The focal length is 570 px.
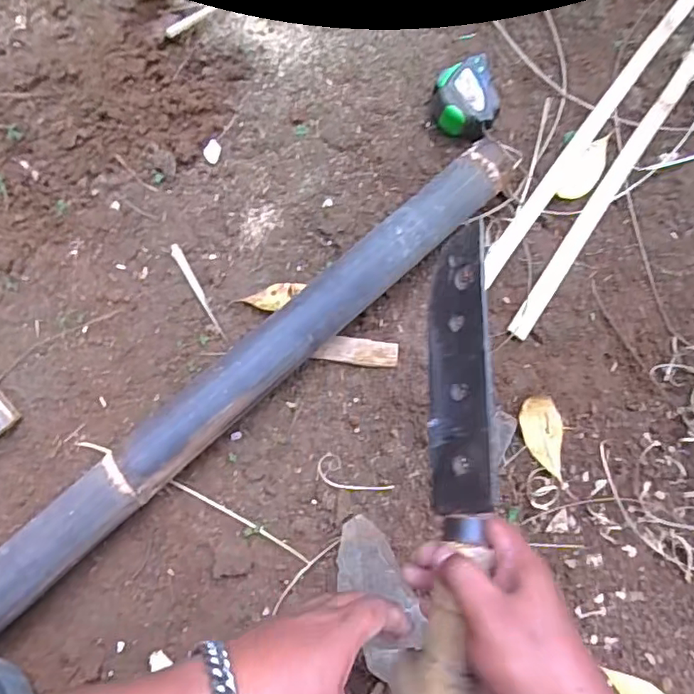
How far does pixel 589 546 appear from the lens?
55.6cm

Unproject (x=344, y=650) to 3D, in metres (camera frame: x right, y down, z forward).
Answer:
(-0.001, 0.174, 0.324)

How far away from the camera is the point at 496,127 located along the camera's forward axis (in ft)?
2.035

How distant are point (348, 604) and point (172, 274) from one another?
0.365m

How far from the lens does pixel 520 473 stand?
1.857 ft

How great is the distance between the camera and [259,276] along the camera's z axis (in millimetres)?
584

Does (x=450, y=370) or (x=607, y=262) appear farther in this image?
(x=607, y=262)

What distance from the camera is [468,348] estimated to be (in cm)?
41.0

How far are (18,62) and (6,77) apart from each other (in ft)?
0.069

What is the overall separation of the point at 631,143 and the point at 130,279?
0.552 meters

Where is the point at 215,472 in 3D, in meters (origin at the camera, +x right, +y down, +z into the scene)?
(-0.127, 0.121, 0.546)

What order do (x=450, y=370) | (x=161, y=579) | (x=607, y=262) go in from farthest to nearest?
1. (x=607, y=262)
2. (x=161, y=579)
3. (x=450, y=370)

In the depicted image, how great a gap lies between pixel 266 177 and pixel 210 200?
6.4cm

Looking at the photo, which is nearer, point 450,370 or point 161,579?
point 450,370

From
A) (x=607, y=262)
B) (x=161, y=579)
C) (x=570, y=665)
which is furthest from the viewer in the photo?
(x=607, y=262)

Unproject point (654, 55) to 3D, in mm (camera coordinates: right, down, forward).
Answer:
(343, -325, 631)

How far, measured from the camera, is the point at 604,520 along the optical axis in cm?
55.7

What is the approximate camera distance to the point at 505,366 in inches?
22.21

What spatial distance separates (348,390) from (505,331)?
0.168 meters

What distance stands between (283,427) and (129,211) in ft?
0.901

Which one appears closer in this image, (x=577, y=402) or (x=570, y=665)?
(x=570, y=665)

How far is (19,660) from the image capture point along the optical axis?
51.6 centimetres

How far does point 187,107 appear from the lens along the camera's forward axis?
611 millimetres
